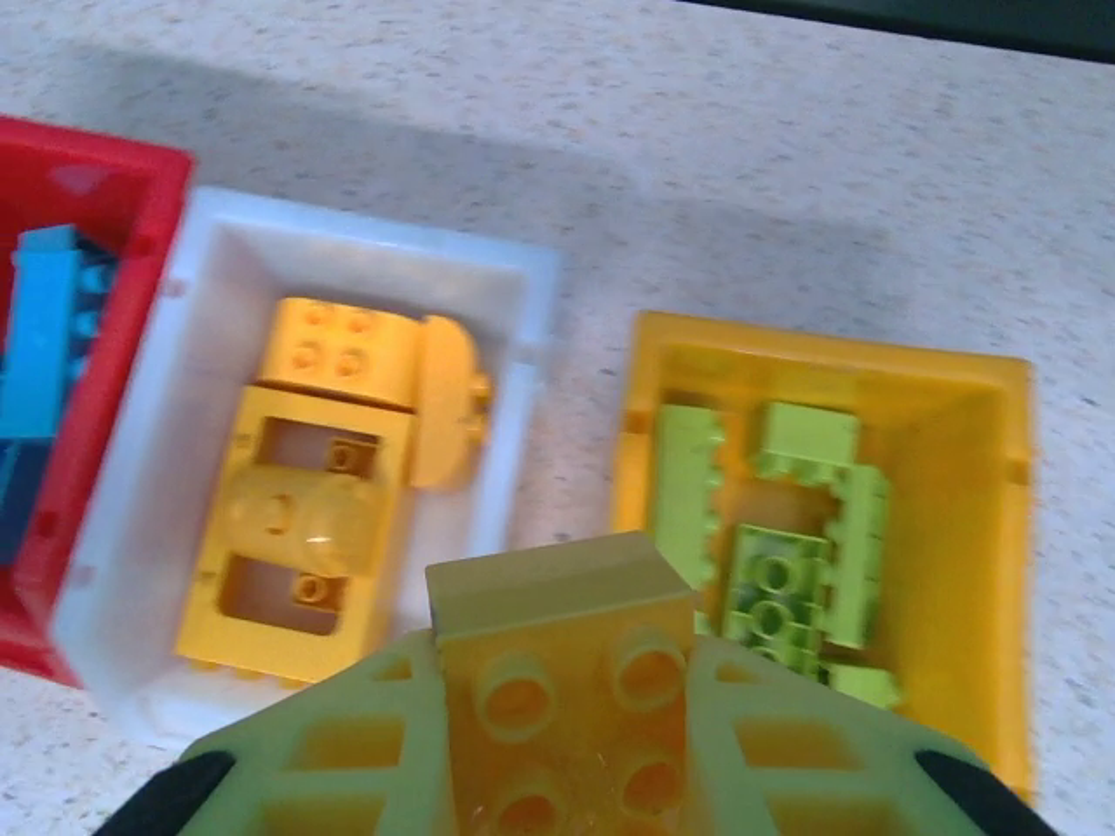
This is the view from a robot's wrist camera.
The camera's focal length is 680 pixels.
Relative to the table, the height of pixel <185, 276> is 77 mm.
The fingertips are 176 mm off the table.
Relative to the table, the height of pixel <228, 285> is 63 mm.
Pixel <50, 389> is 66 mm above the table.
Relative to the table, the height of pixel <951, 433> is 51 mm.
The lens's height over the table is 274 mm.
